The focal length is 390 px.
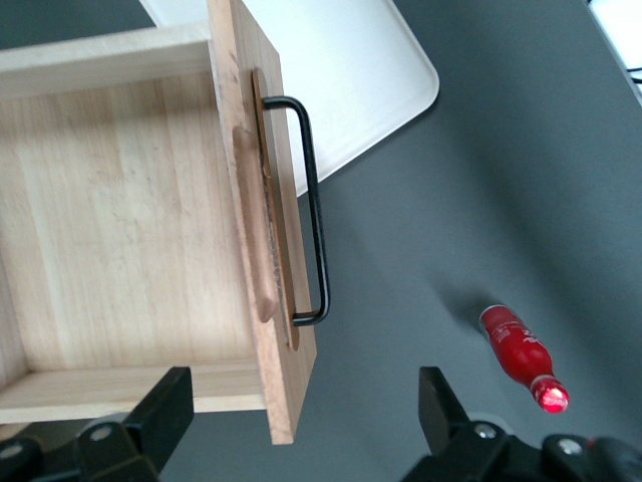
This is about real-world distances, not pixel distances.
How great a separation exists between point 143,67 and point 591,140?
0.511 m

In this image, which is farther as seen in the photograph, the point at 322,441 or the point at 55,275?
the point at 322,441

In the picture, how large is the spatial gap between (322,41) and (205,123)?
25.2 cm

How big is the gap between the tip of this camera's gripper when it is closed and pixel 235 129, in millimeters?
156

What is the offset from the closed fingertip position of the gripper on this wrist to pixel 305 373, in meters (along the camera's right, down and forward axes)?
(-0.008, 0.064, 0.188)

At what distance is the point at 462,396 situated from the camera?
0.565 m

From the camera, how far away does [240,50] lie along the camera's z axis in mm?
240

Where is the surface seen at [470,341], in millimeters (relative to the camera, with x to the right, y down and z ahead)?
(207, 143, 549)

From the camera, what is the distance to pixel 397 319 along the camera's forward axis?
55.8cm

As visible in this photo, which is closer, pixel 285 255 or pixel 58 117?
pixel 285 255

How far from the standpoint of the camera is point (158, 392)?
121 mm

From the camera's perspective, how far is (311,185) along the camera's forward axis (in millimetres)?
282

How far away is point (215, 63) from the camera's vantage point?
9.18 inches

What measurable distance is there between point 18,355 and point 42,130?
0.223 meters

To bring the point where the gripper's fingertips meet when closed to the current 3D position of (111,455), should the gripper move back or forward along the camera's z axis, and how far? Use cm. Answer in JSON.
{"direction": "back", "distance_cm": 6.5}

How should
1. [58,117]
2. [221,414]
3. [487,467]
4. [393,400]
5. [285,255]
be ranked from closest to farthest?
[487,467] < [285,255] < [58,117] < [393,400] < [221,414]

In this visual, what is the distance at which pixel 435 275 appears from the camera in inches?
21.25

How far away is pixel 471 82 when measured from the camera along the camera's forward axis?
0.491m

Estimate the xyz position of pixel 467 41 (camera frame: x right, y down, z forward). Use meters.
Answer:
(0.179, -0.252, 0.483)

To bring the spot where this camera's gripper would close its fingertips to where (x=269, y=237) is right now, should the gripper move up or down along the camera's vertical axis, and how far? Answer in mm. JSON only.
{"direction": "up", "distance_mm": 56}

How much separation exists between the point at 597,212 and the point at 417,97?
276 millimetres

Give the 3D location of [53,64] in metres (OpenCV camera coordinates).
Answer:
(-0.198, -0.128, 0.278)

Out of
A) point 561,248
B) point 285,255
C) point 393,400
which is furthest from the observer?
point 393,400

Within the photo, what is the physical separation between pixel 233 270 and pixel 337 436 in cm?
38.9

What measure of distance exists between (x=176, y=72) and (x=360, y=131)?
26.0cm

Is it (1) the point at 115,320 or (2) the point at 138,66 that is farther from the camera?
(1) the point at 115,320

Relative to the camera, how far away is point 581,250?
50.7cm
